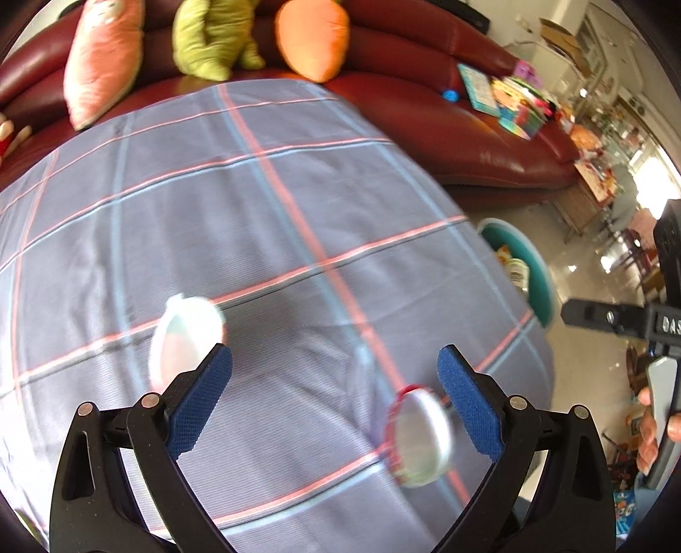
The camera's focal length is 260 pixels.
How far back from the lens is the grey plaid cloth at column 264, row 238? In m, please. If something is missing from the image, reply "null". Approximately 0.219 meters.
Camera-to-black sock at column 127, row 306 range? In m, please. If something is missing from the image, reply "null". null
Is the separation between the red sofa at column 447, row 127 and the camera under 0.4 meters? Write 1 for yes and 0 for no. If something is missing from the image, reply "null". 0
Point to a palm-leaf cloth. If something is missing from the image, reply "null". null
